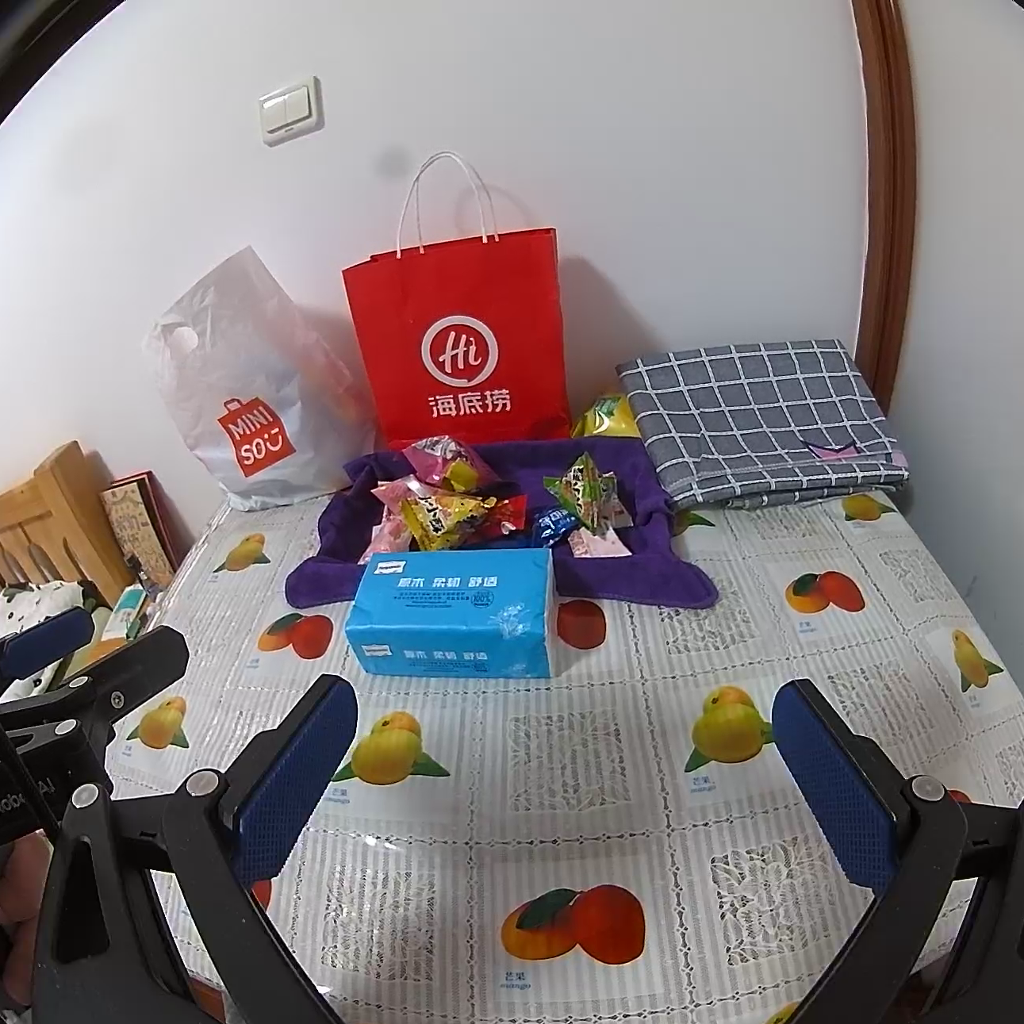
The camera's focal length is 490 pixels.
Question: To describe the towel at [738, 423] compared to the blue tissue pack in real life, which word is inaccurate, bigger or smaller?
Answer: Smaller

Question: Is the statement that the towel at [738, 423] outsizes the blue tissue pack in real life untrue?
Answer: No

